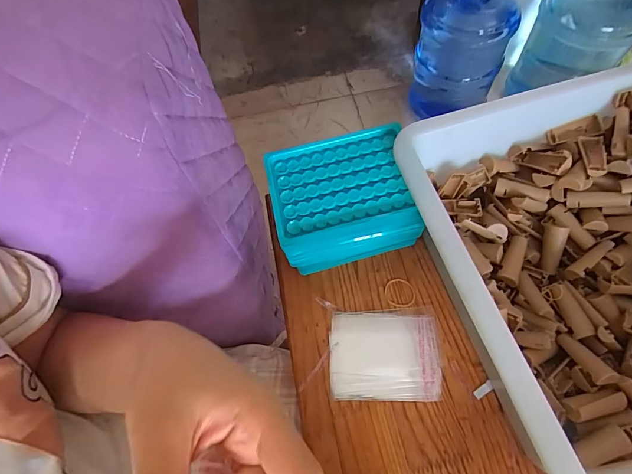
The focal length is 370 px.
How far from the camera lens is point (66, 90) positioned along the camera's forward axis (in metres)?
0.219

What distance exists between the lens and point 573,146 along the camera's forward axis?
0.347 metres

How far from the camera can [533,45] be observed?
958mm

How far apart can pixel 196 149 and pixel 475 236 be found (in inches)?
10.61

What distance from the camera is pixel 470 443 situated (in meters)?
0.319

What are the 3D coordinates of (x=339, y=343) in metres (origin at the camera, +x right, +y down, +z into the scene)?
(0.024, 0.105, 0.367)

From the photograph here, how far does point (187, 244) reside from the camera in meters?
0.296

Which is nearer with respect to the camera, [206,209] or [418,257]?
[206,209]

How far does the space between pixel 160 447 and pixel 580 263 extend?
354mm

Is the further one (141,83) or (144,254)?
(144,254)

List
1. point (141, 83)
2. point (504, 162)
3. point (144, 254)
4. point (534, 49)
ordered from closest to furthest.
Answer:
point (141, 83) < point (144, 254) < point (504, 162) < point (534, 49)

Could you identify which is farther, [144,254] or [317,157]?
[317,157]

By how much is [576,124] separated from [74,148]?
42.3cm

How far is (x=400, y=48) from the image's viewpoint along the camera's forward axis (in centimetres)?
121.2

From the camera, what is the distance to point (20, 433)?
21.7cm

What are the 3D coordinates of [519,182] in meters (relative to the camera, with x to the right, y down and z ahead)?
(0.202, -0.054, 0.356)

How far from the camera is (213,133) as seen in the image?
1.113 feet

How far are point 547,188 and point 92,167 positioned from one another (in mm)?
376

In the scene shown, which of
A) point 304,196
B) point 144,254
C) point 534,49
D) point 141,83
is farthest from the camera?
point 534,49

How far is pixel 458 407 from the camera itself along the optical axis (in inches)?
13.01

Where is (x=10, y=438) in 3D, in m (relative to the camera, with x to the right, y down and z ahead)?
(-0.166, 0.110, 0.211)

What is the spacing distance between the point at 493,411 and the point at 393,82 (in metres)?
1.126

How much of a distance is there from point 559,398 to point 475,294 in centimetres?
12.8
